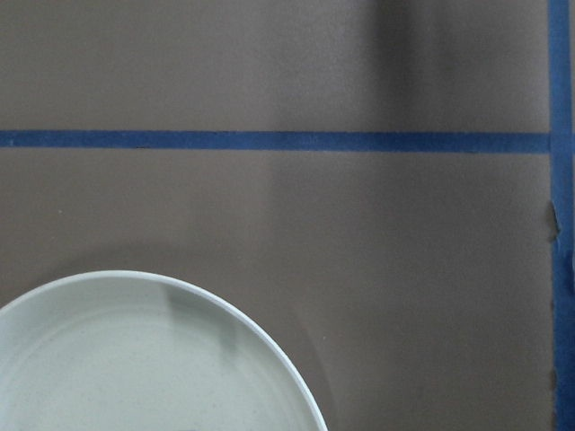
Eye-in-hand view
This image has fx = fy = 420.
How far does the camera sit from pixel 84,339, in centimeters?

Roughly 21.6 cm from the viewpoint.

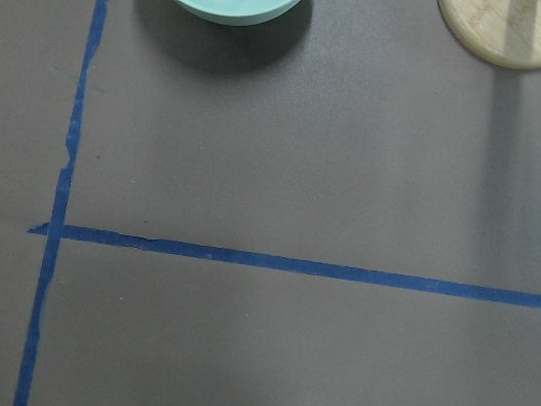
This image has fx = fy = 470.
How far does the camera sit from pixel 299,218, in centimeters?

Roughly 35.6 cm from the viewpoint.

